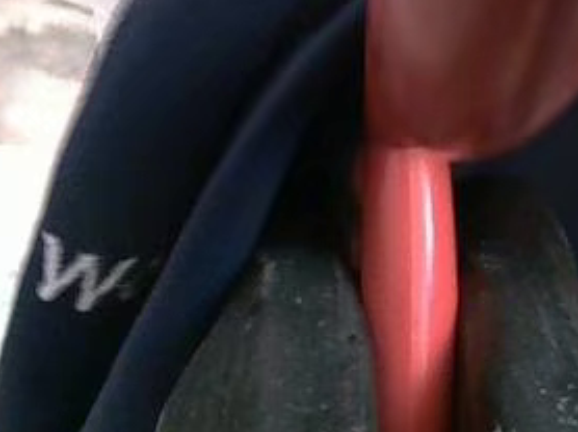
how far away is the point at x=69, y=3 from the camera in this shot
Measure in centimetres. 119.5 cm.
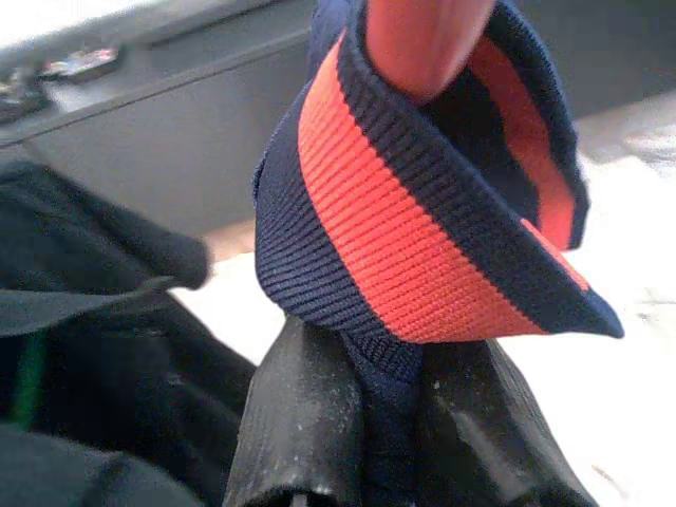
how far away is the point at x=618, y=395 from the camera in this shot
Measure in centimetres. 70.7 cm.
